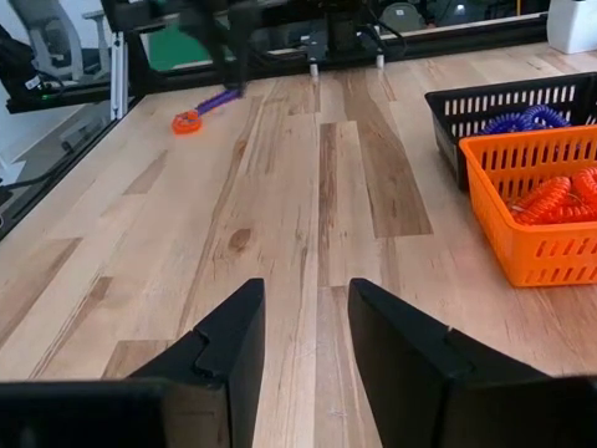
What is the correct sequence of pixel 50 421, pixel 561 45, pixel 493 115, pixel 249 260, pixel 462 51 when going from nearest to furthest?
pixel 50 421 → pixel 249 260 → pixel 493 115 → pixel 561 45 → pixel 462 51

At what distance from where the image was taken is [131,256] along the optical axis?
0.335 metres

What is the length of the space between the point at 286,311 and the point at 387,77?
45.3cm

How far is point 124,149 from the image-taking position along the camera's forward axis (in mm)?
520

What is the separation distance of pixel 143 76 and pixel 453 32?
515mm

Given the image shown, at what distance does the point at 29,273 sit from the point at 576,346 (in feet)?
1.304

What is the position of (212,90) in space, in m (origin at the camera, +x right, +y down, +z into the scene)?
(-0.146, -0.225, 0.672)

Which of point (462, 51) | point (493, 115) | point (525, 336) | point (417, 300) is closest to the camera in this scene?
point (525, 336)

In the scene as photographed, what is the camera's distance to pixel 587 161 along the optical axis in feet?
1.005

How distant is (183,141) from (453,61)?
0.419 metres

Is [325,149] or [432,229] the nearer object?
[432,229]

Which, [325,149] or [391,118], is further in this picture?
[391,118]

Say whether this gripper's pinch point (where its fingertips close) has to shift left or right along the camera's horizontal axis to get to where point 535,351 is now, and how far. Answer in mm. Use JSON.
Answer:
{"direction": "right", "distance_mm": 123}

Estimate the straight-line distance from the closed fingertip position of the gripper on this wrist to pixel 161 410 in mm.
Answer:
77

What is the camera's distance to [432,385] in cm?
6.4

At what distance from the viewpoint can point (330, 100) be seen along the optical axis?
56.3 centimetres

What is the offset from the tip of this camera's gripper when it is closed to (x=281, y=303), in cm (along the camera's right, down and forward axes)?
(-1.5, 3.4, 16.4)

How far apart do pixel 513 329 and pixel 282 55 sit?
591 millimetres

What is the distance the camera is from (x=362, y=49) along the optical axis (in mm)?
660

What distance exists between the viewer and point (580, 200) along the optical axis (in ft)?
0.875

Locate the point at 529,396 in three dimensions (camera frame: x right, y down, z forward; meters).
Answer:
(0.025, 0.018, 0.044)

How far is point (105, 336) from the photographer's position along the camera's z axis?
26.7cm

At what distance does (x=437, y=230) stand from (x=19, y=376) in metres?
0.307

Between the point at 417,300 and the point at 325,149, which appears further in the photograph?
the point at 325,149

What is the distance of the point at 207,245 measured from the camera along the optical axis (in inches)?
13.19

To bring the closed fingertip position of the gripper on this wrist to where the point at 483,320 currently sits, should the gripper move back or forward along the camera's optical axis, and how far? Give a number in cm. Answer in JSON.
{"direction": "forward", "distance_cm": 13.4}

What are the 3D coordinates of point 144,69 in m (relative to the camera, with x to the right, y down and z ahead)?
(-0.264, -0.265, 0.675)
